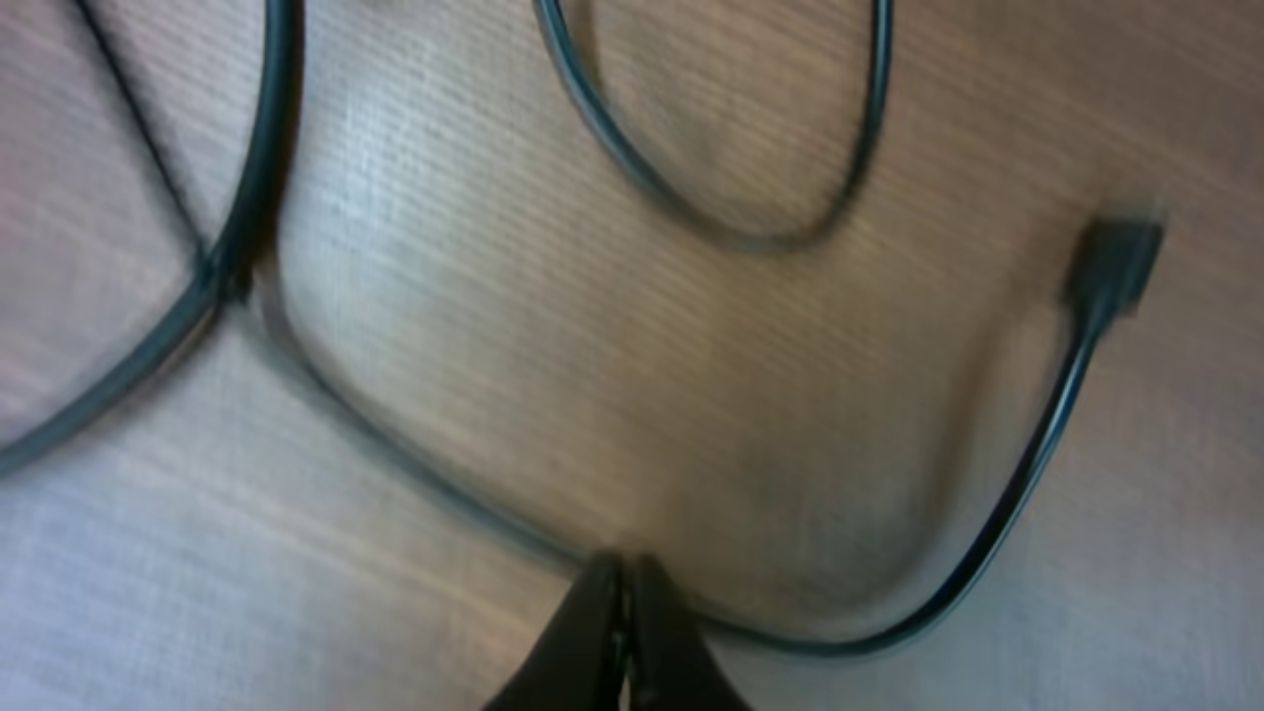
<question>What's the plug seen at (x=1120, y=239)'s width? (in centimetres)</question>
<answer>1.3 centimetres</answer>
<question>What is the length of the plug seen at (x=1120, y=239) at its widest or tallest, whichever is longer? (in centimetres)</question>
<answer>2.1 centimetres</answer>
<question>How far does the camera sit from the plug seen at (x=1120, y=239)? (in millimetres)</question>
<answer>112 millimetres</answer>
